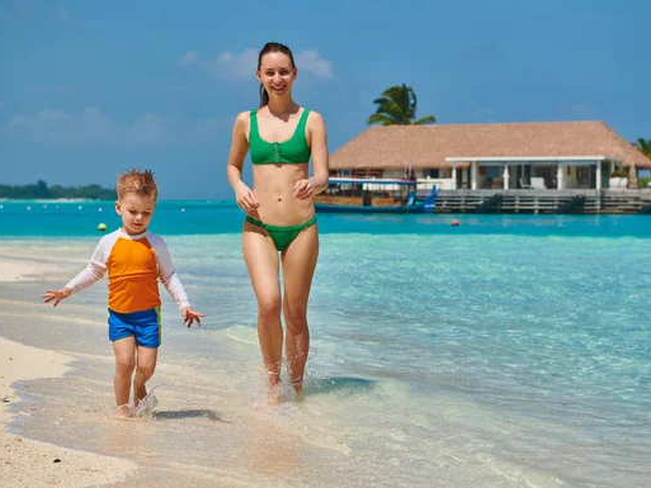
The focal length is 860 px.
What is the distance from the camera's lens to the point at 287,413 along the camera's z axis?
4593mm

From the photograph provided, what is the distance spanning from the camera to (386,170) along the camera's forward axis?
62.1 m

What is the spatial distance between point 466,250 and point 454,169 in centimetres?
3790

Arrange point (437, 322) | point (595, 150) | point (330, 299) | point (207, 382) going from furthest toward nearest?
point (595, 150) > point (330, 299) > point (437, 322) > point (207, 382)

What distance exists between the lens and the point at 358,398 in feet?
16.5

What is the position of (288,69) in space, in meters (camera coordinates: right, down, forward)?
(-0.20, -0.94, 4.62)

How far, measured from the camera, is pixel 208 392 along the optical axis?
16.7 feet

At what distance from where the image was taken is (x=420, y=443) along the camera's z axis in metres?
4.13

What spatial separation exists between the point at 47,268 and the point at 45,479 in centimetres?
1294

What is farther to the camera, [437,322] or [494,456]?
[437,322]

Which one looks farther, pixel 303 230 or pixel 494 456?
pixel 303 230

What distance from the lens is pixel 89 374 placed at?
542 centimetres

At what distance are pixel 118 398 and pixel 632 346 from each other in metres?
4.74

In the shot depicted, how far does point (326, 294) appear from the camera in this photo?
11195 millimetres

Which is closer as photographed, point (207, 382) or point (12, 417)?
point (12, 417)

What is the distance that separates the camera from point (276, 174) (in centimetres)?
459

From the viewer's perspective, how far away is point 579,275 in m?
14.9

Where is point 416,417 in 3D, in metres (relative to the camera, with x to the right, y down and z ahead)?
(0.49, 0.94, 4.63)

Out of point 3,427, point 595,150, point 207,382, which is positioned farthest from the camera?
point 595,150

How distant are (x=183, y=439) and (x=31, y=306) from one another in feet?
18.8

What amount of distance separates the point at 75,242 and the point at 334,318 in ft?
66.6

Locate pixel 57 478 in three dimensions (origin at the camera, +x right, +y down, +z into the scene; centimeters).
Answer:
(-99, 87, 319)

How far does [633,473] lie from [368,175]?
5891 cm
